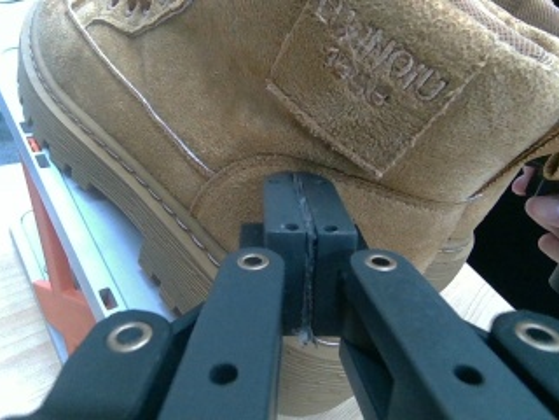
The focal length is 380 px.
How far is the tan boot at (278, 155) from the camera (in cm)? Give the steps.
Actual span ≈ 19.1 cm
Endpoints: (51, 155), (526, 155)
Span in pixels = 526 - 51 = 475 px
Distance = focal length * actual span / span in pixels = 380 * 19.1 / 475 = 15.3 cm
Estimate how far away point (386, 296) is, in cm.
6.7
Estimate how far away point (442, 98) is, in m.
0.105
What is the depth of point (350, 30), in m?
0.098
